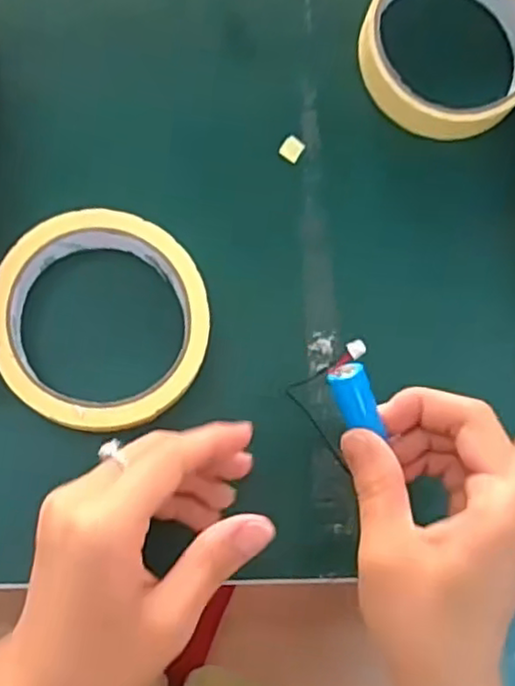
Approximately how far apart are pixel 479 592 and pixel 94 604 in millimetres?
130

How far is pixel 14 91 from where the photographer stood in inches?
13.16

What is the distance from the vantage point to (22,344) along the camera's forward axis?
0.305 metres

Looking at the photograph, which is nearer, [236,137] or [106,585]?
[106,585]

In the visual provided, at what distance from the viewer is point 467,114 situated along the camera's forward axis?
13.39 inches

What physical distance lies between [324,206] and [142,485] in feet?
0.568

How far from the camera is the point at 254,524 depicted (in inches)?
9.37

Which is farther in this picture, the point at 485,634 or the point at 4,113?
the point at 4,113

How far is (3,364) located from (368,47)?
227 millimetres

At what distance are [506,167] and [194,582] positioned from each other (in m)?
0.252

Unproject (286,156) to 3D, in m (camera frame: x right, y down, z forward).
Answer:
(0.013, -0.087, 0.343)

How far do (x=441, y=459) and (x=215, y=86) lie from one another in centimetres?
20.7

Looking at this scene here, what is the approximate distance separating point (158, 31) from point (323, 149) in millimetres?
99

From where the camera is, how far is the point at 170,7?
0.353 m

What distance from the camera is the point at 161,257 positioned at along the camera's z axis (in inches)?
12.17

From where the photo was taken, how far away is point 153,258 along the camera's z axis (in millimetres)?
313

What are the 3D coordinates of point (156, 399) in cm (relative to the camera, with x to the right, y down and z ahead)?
(-4.4, 2.6, 29.1)

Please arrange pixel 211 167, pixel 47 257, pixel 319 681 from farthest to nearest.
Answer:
pixel 319 681 → pixel 211 167 → pixel 47 257

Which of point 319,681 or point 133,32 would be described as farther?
point 319,681

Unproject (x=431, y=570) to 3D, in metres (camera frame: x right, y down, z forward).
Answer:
(0.060, 0.079, 0.231)

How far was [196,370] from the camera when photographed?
0.972ft

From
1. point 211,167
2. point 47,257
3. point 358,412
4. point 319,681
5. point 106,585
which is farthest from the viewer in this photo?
point 319,681

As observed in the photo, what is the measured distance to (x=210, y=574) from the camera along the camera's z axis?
0.759 feet
